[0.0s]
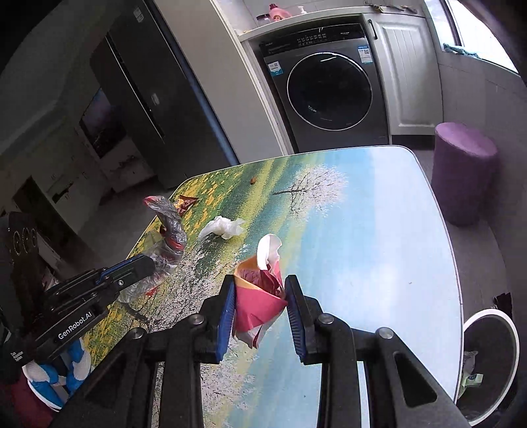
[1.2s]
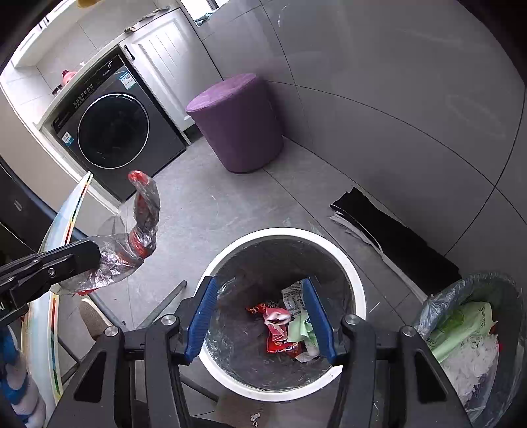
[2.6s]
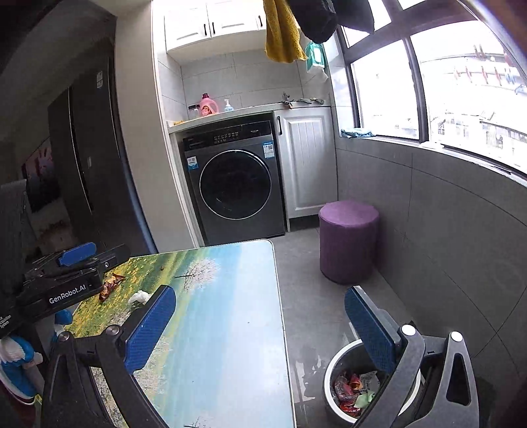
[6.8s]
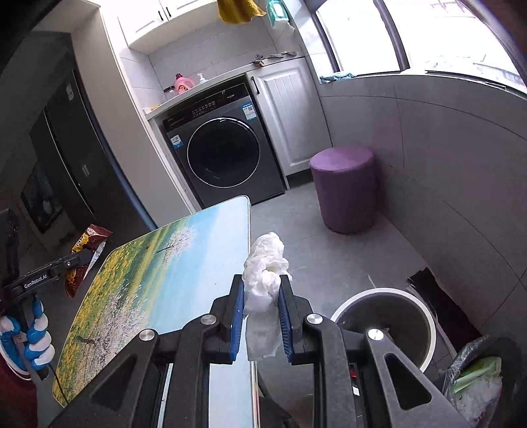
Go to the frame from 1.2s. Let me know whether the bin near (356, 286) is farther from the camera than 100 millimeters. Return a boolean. True
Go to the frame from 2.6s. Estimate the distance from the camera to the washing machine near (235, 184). 1312 millimeters.
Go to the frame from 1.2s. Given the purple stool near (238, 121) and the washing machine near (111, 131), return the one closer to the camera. The purple stool.
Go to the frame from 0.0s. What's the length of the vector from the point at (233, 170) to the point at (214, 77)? 884 millimeters.
